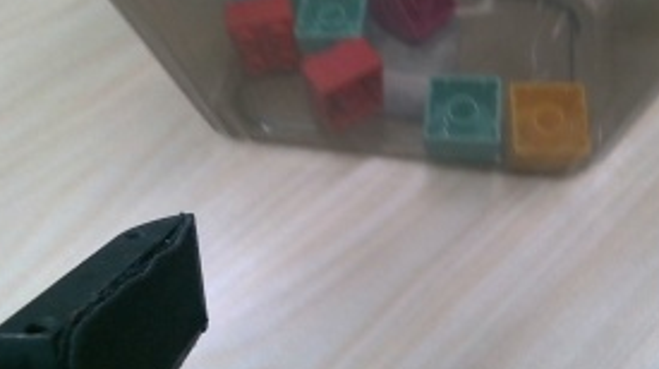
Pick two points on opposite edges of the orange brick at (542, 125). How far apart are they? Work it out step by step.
Actual span ≈ 2.9 cm
Opposite edges: (511, 125), (588, 125)
Span in the image = 588 - 511 = 77 px
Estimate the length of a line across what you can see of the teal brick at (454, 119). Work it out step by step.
Actual span ≈ 3.0 cm
Opposite edges: (425, 119), (502, 119)
Span in the image = 502 - 425 = 77 px
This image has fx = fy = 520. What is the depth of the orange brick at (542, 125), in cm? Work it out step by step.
Depth = focal length × actual span / span in the image = 520 × 2.9 / 77 = 19.6 cm
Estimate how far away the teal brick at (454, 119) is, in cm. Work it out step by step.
Depth = focal length × actual span / span in the image = 520 × 3.0 / 77 = 20.3 cm
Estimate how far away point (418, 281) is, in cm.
22.0
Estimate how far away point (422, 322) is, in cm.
21.3
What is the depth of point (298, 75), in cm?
19.4
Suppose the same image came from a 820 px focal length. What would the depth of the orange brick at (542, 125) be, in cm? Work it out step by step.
Depth = focal length × actual span / span in the image = 820 × 2.9 / 77 = 30.9 cm
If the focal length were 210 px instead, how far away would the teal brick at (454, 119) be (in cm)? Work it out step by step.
Depth = focal length × actual span / span in the image = 210 × 3.0 / 77 = 8.2 cm
